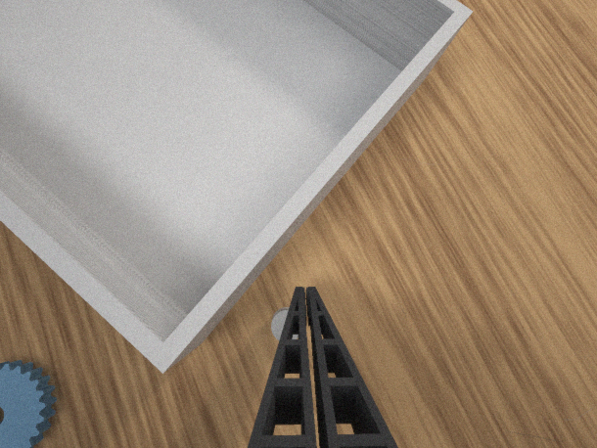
Of the two, pixel (462, 34) and the bin seen at (187, 130), the farther is pixel (462, 34).
Of the two, pixel (197, 24) and the gear seen at (18, 406), the farther is pixel (197, 24).
Of the two, pixel (352, 70) and pixel (414, 62), the farther is pixel (352, 70).
Pixel (399, 208) lies at roughly 18.9 cm from the camera.
